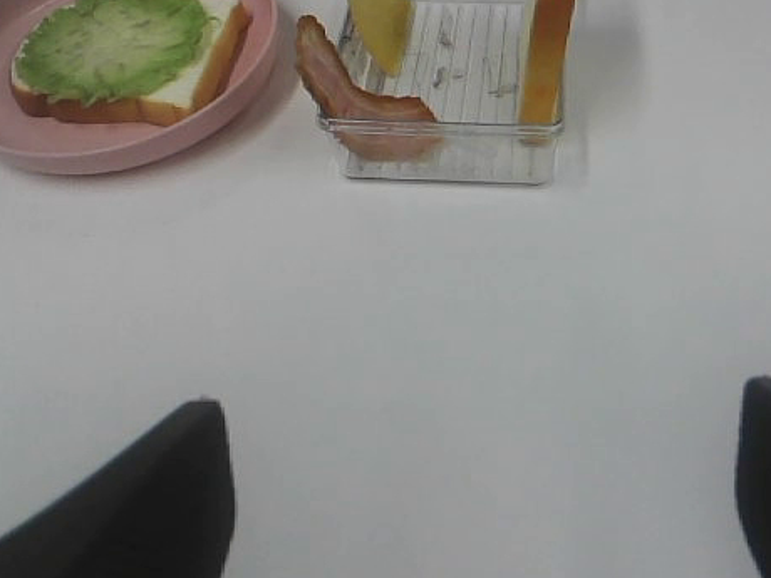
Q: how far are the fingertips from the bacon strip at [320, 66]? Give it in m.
About 0.350 metres straight-line.
